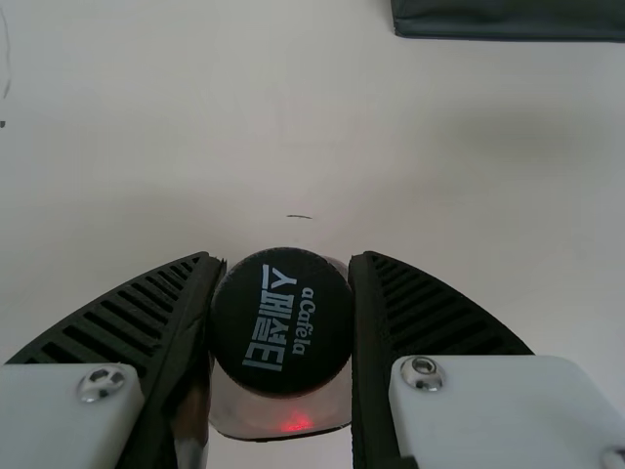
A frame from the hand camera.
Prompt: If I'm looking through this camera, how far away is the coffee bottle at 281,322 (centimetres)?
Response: I'd say 9.9 cm.

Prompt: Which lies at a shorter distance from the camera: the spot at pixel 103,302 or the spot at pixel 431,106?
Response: The spot at pixel 103,302 is nearer the lens.

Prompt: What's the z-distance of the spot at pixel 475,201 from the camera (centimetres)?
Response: 33.4 cm from the camera.

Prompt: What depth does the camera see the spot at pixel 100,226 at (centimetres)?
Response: The camera is 29.1 cm from the spot at pixel 100,226.

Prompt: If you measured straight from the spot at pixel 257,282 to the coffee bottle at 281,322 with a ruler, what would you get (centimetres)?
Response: It comes to 1.3 cm.

